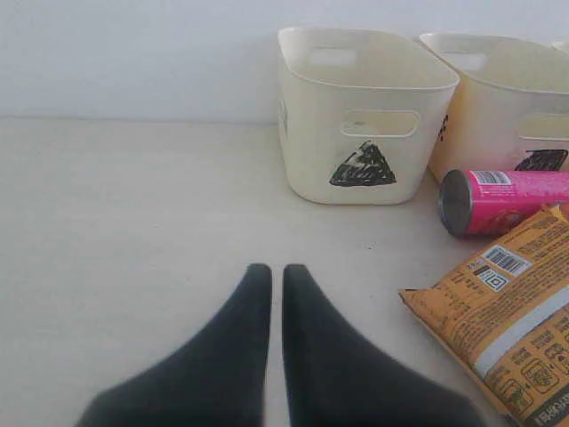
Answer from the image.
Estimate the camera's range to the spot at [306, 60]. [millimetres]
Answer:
622
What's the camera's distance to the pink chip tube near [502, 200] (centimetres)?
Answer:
42.4
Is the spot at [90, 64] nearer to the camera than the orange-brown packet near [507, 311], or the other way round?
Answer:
orange-brown packet near [507, 311]
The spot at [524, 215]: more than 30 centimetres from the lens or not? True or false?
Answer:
true
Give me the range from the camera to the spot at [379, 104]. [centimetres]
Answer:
42.4
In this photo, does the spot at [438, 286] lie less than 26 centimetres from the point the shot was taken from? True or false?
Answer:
false
